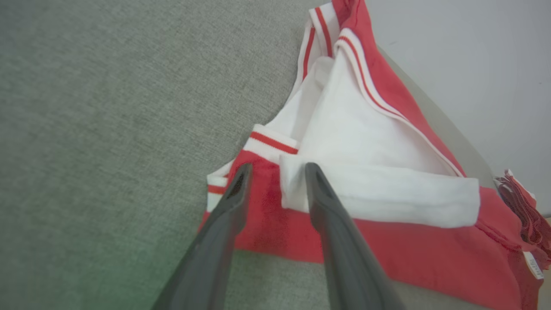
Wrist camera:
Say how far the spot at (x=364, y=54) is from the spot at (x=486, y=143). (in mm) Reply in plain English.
A straight line from the spot at (x=364, y=54) to the spot at (x=486, y=143) would be 882 millimeters long.
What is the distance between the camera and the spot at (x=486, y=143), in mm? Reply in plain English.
From where the picture was taken, the spot at (x=486, y=143) is about 711 millimeters away.
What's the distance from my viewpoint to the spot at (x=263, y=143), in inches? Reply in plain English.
The camera sees the spot at (x=263, y=143) at a depth of 4.7 inches.
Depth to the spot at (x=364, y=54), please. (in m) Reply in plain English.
The distance between the lens and the spot at (x=364, y=54) is 0.151 meters.
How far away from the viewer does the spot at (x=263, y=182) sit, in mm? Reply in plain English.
The spot at (x=263, y=182) sits 115 millimeters from the camera.
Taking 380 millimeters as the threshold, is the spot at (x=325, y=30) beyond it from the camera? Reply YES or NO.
NO
